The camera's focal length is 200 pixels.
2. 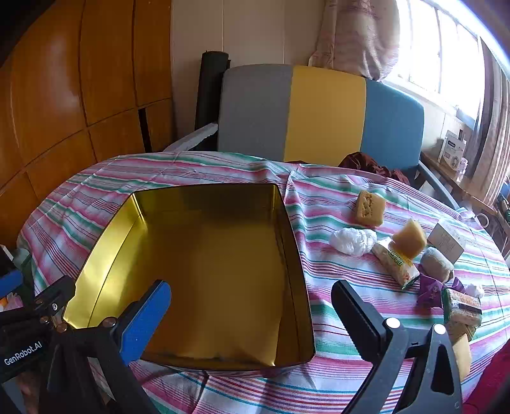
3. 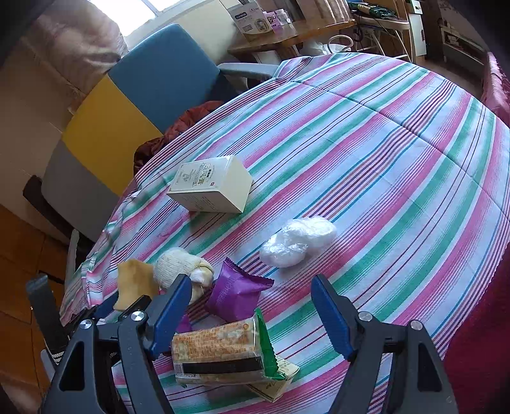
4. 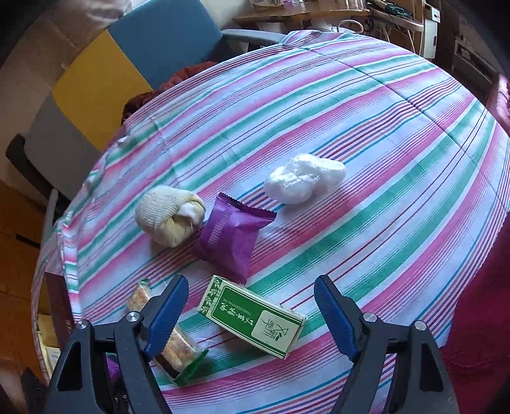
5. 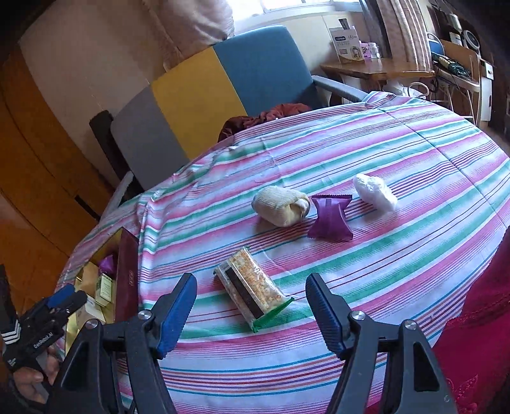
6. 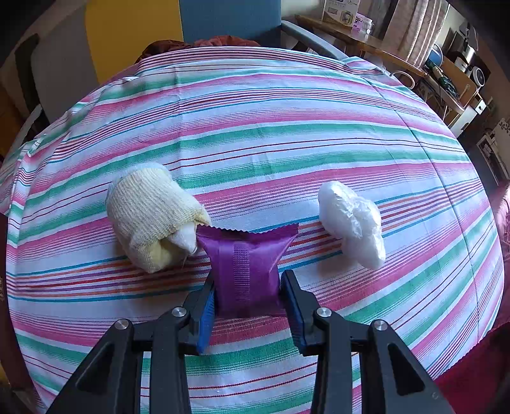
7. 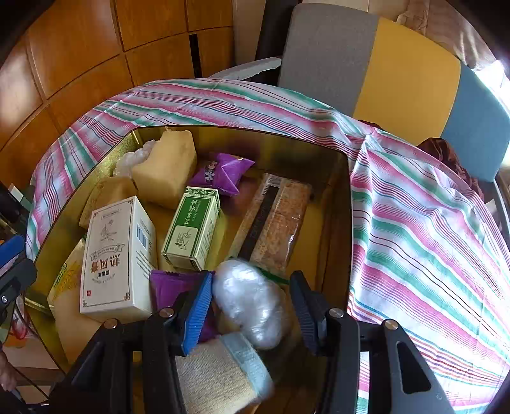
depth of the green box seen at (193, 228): 5.9 in
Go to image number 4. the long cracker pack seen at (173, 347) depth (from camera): 5.3 in
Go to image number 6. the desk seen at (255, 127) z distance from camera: 7.0 in
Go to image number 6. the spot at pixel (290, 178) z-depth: 6.2 in
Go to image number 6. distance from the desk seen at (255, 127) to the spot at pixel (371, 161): 4.9 in
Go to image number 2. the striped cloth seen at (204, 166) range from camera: 19.8 in
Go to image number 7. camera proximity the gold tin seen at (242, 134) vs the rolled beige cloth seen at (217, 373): the rolled beige cloth
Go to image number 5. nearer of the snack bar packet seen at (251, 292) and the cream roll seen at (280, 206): the snack bar packet
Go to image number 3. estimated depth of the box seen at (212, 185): 8.1 in
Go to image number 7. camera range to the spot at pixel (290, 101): 12.5 in
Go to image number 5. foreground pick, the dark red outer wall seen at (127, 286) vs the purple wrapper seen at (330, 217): the purple wrapper
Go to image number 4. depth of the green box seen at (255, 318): 4.5 in
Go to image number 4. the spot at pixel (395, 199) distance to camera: 5.3 in
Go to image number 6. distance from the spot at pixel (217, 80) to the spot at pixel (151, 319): 11.0 in
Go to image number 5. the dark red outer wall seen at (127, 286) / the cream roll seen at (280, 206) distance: 11.4 in
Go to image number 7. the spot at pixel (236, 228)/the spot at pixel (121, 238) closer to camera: the spot at pixel (121, 238)
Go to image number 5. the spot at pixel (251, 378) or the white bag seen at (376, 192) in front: the spot at pixel (251, 378)
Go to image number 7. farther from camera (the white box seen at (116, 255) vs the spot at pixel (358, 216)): the spot at pixel (358, 216)
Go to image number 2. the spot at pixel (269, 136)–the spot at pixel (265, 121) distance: 3.3 in
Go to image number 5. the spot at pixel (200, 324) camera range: 8.7 in
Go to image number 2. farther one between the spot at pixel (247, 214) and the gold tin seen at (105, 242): the spot at pixel (247, 214)
